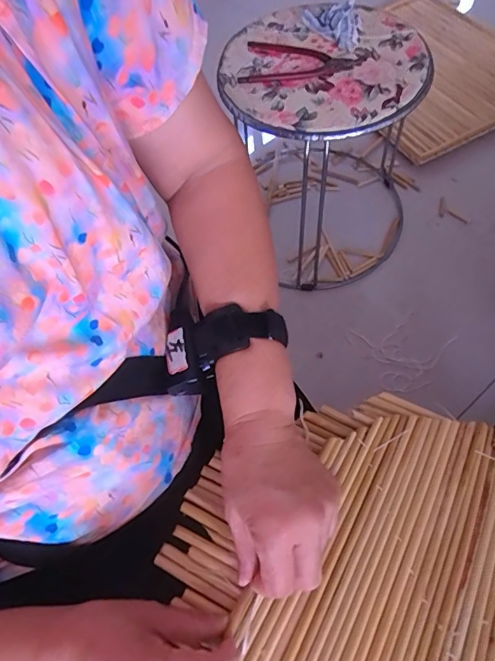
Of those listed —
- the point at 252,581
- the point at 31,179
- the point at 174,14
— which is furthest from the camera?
the point at 252,581

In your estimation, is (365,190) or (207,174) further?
(365,190)

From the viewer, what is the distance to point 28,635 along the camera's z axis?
0.904 feet

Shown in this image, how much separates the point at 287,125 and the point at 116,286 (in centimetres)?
38.2

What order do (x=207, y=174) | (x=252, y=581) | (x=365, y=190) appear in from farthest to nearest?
(x=365, y=190)
(x=207, y=174)
(x=252, y=581)

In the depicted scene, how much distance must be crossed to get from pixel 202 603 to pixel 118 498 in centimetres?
10.1

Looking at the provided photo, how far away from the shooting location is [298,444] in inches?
12.73

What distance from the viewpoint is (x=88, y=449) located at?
0.971 ft

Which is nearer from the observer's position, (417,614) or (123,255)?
(123,255)

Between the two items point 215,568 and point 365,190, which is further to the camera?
point 365,190

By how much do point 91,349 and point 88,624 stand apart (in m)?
0.176

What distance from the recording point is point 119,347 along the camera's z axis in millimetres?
303

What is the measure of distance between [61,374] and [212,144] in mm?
202

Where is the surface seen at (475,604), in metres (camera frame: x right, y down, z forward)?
(0.168, 0.202, 0.327)

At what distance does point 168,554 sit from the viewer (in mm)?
353

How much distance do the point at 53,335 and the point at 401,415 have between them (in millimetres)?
317

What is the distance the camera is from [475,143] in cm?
98.5

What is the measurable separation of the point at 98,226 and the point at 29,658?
0.855 feet

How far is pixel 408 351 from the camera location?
2.409ft

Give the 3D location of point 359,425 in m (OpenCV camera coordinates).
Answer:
(0.105, 0.090, 0.418)

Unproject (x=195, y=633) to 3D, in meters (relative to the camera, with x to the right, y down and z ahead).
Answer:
(-0.036, 0.208, 0.305)

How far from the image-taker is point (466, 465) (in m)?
0.392

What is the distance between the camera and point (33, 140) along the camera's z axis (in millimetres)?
201
